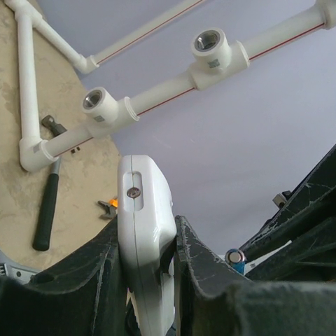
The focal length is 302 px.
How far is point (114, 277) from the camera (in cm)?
9.7
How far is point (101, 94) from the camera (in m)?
0.354
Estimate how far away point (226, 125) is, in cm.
75.6
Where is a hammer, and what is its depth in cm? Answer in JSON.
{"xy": [48, 203], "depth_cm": 42.5}
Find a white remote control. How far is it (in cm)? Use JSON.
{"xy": [146, 210], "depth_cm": 10.7}
